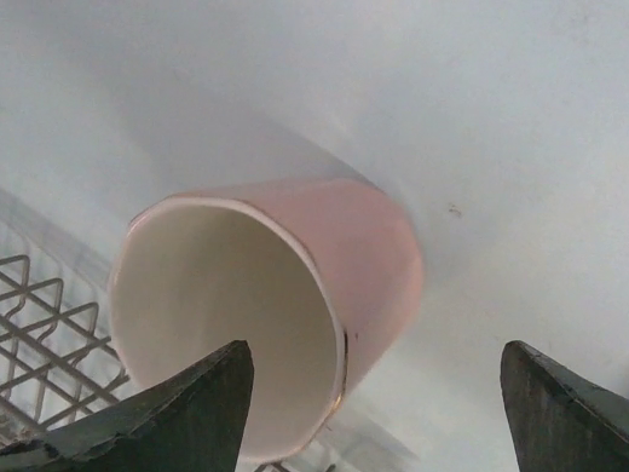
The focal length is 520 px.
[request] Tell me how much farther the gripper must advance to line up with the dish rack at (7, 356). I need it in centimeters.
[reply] approx. 11.2 centimeters
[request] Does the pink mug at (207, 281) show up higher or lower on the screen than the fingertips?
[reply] higher
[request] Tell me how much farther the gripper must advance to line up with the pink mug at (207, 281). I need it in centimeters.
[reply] approx. 3.8 centimeters
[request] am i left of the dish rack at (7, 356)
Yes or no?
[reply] no
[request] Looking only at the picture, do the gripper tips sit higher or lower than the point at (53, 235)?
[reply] lower
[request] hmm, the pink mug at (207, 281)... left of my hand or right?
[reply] left
